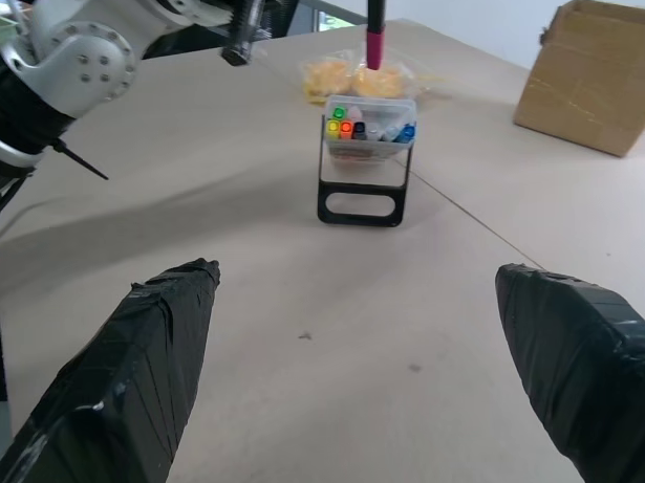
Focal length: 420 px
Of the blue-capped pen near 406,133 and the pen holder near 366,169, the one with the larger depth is the pen holder.
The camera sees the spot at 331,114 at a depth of 33.6 cm.
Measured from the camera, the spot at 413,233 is 38.3 cm away.
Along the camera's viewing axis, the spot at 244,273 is 32.9 cm out.
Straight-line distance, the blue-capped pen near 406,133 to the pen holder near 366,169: 12.6 cm.
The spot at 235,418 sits 24.3 cm from the camera.
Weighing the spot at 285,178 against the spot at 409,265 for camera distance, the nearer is the spot at 409,265.
